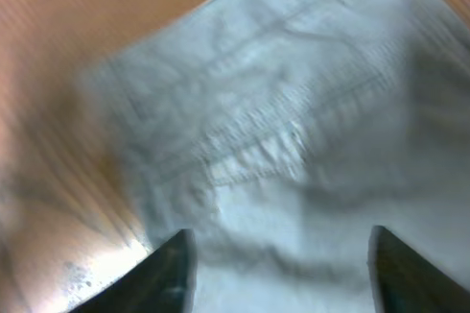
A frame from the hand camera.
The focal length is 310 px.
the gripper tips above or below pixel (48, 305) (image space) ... above
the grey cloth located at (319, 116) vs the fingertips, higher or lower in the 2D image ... higher
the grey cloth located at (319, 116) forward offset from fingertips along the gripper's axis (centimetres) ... 14.0
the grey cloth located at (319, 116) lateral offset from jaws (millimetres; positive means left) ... -28
